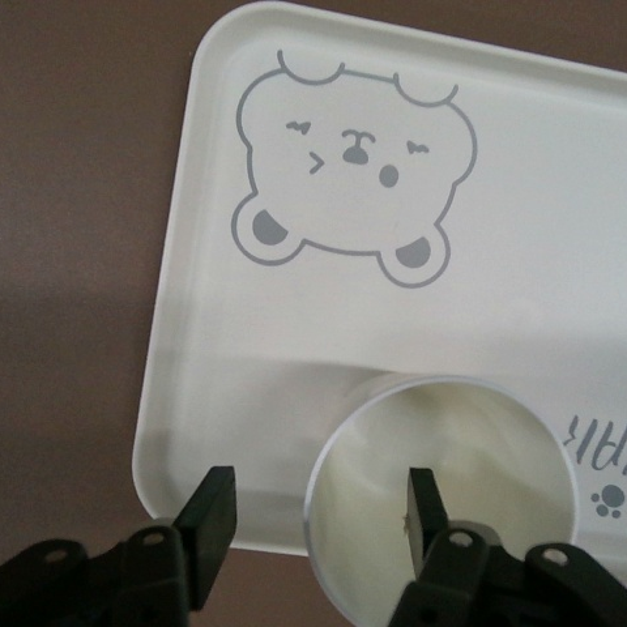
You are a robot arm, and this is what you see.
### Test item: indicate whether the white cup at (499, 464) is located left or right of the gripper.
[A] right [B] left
[A]

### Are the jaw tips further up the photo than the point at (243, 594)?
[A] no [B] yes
[B]

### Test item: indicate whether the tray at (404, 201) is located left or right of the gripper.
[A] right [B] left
[A]

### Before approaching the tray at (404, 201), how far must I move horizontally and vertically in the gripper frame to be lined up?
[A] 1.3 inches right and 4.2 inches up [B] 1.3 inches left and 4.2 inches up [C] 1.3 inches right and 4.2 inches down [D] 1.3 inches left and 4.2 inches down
[A]

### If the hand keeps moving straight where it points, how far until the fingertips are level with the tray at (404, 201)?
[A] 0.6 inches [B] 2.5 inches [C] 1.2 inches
[B]

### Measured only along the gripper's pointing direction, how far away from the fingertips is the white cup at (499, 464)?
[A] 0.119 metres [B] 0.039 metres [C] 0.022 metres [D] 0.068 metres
[B]

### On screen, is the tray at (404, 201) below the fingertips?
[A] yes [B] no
[B]

